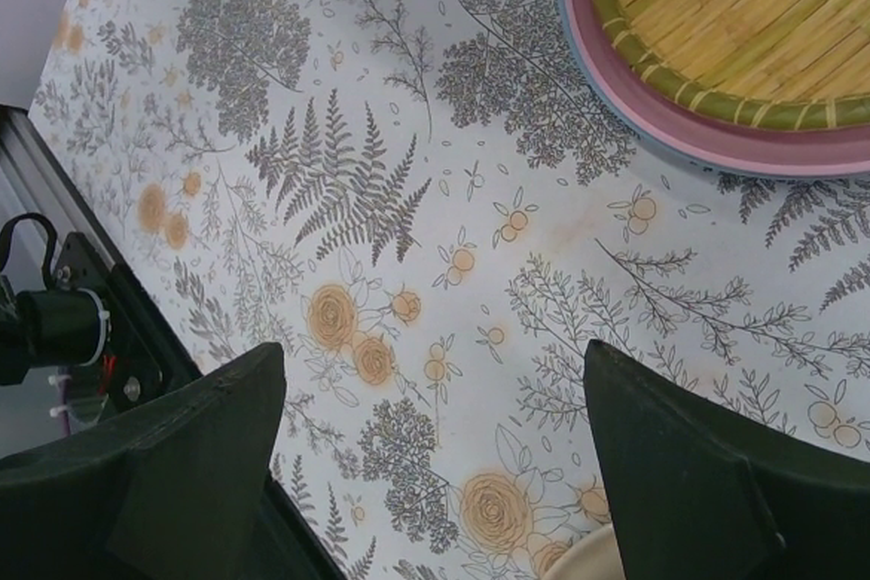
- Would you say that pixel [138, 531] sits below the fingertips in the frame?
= yes
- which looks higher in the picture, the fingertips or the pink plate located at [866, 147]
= the pink plate located at [866, 147]
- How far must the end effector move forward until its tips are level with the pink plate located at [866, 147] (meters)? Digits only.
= 0.067
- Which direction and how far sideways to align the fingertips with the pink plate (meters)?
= right by 0.135
